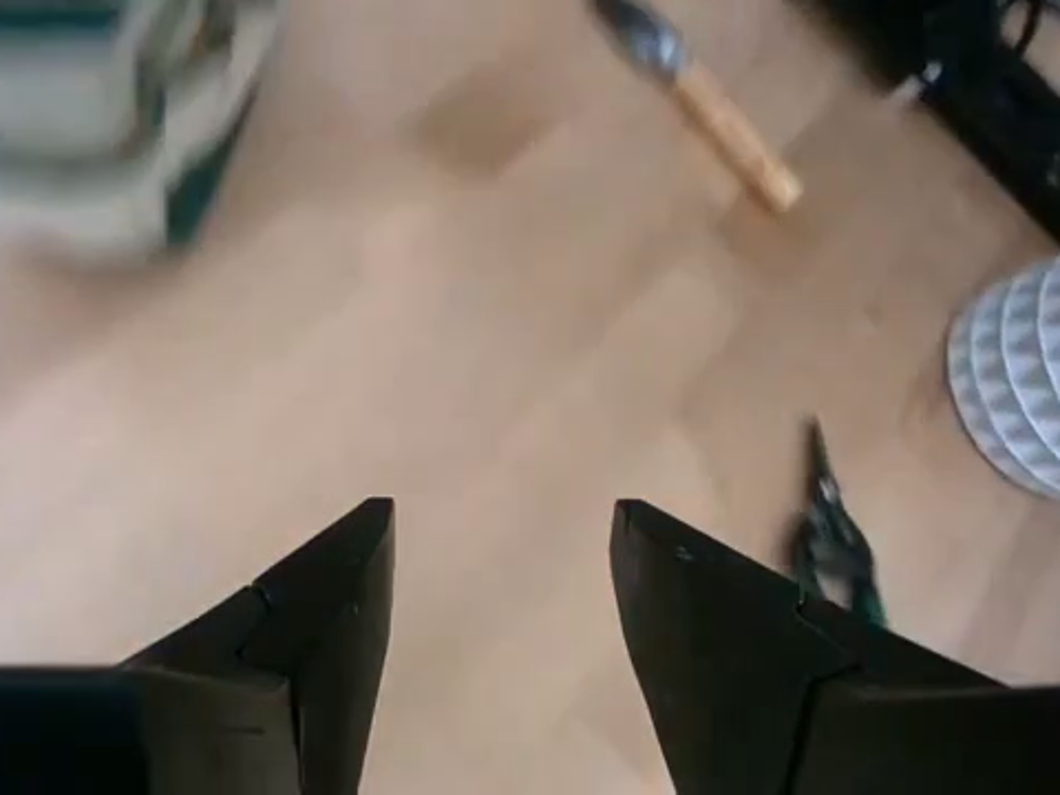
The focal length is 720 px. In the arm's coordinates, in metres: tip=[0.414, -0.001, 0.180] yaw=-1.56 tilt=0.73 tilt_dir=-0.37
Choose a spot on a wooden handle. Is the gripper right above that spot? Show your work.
Wooden handle: at (760, 164)
Where the gripper would land: (314, 595)
Error right in the picture ~ 0.223 m
Error up in the picture ~ 0.225 m
Picture right, in the arm's axes = (cos(yaw), sin(yaw)) = (cos(-1.56), sin(-1.56)) = (0.011, -1.000)
Picture up, in the arm's axes = (-sin(yaw), cos(yaw)) = (1.000, 0.011)
Move = error right * picture right + error up * picture up = 0.223 * (0.011, -1.000) + 0.225 * (1.000, 0.011) = (0.227, -0.221) m
Target = tip + move = (0.414, -0.001) + (0.227, -0.221) = (0.641, -0.222) m
Length of the move = sqrt(0.227**2 + (-0.221)**2) = 0.317 m
Lined up (within 0.02 m)? 0.317 >= 0.02, so no
